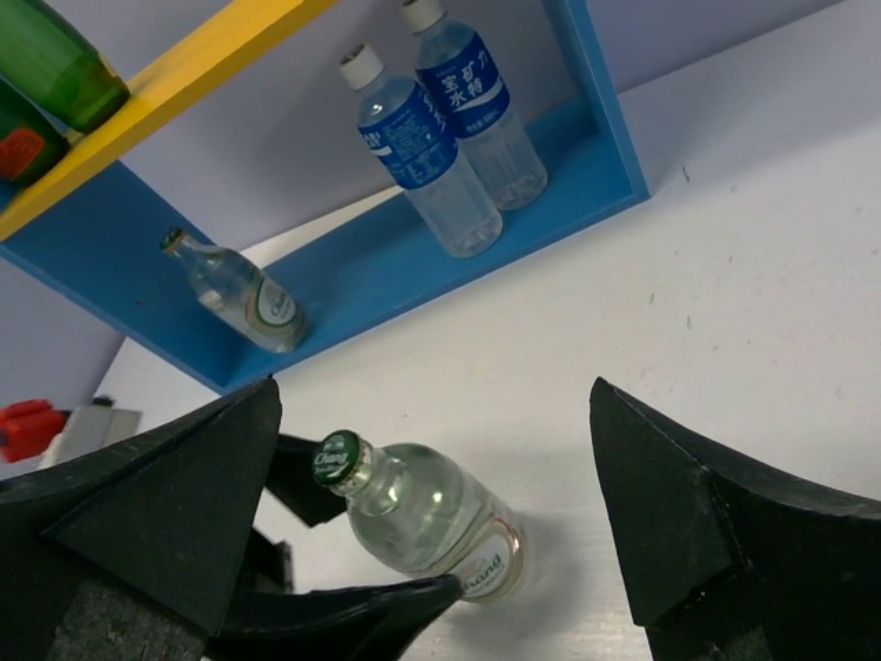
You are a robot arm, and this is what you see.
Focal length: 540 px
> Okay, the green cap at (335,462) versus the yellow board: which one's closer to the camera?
the green cap
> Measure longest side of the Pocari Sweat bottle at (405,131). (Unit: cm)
20.8 cm
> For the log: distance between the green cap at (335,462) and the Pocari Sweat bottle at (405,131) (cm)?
28.5 cm
